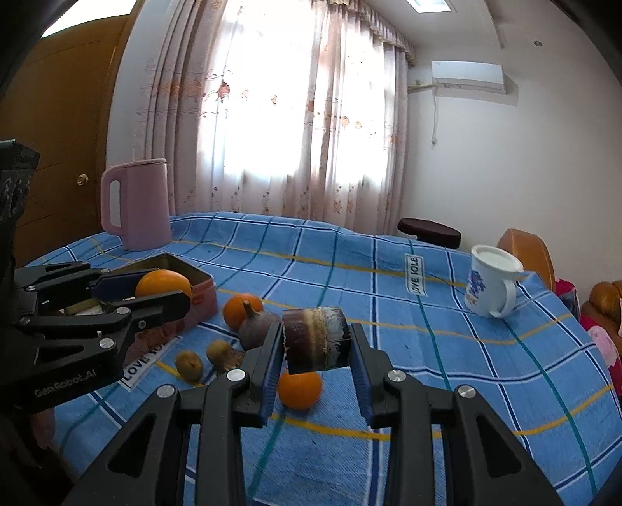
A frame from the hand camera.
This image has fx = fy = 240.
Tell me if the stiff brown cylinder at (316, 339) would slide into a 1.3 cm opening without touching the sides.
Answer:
No
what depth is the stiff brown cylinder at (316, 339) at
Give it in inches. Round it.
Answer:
Approx. 4 in
